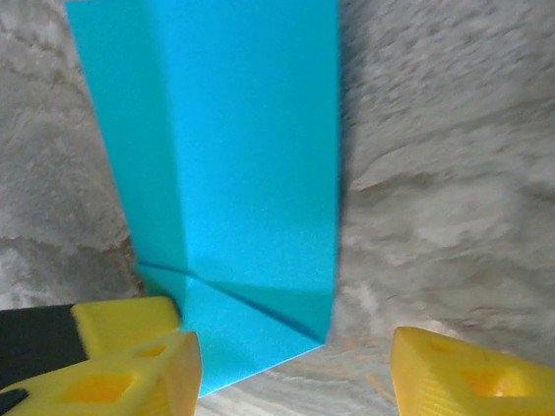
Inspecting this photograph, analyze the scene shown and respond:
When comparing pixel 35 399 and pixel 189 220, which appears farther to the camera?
pixel 189 220

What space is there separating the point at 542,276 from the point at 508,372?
0.025 metres

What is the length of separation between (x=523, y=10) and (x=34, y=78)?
0.667ft

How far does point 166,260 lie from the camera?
160 mm

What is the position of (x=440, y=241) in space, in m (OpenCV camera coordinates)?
(0.040, 0.008, 0.092)

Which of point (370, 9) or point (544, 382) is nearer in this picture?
point (544, 382)

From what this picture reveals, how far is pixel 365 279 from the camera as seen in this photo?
10.8 cm

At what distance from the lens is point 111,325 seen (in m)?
0.147

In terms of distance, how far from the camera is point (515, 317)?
0.284 ft

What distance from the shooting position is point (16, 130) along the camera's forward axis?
0.218 metres

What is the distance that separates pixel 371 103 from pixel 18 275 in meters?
0.306

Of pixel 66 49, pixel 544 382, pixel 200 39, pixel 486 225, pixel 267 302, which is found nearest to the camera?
pixel 544 382

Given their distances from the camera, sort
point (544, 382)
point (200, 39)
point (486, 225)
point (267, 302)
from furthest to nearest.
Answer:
1. point (267, 302)
2. point (200, 39)
3. point (486, 225)
4. point (544, 382)

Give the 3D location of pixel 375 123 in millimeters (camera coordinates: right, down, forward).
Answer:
(24, -21, 93)

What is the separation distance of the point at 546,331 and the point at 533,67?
0.188ft

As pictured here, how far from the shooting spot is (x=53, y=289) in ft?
0.844

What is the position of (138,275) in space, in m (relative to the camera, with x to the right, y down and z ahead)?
(-0.066, 0.032, 0.184)

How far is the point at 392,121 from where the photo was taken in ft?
0.296

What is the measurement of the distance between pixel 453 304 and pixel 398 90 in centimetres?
5.4

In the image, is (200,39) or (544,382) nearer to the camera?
(544,382)

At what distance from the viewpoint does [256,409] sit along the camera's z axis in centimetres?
16.0

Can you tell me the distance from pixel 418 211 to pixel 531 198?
0.024 meters

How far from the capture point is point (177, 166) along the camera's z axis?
134 mm
